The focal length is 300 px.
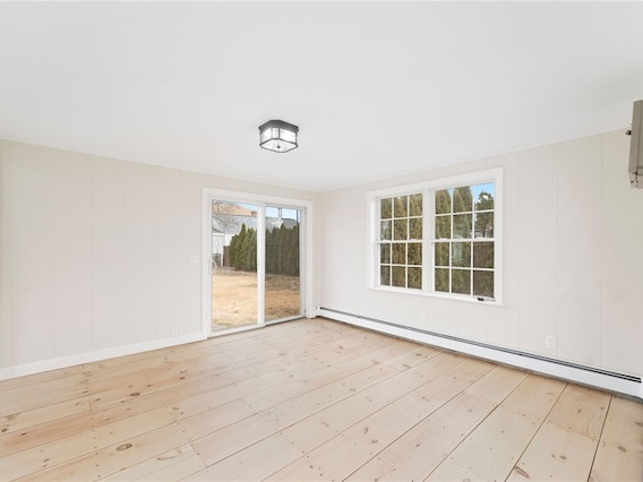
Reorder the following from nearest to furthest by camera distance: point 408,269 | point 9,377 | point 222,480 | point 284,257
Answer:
point 222,480
point 9,377
point 408,269
point 284,257

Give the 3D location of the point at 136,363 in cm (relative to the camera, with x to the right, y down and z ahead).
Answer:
(-216, 143, 339)

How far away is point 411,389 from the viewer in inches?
113

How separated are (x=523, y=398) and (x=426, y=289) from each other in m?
1.73

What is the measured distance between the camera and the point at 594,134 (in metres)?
2.96

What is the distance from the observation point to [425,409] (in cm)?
254

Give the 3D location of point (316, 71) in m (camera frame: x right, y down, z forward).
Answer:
(-0.04, -1.09, 1.91)

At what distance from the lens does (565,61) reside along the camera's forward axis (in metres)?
1.87

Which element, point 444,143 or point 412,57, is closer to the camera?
point 412,57

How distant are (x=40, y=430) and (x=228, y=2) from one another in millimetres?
3120

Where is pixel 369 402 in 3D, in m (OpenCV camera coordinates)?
(0.42, 1.42, 2.63)

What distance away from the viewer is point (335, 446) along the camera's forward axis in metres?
2.04

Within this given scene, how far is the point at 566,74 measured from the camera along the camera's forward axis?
2.00 meters

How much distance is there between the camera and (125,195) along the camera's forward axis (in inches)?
146

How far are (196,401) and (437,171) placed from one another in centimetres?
392

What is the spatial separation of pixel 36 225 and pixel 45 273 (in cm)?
53

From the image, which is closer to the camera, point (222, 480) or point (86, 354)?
point (222, 480)

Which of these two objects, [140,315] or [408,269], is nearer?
[140,315]

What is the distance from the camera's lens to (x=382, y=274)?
4.97m

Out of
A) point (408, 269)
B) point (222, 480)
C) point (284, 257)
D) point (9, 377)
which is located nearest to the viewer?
point (222, 480)

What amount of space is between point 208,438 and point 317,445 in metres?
0.78

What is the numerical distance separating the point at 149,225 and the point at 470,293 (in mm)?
4290

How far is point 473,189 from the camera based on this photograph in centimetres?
389
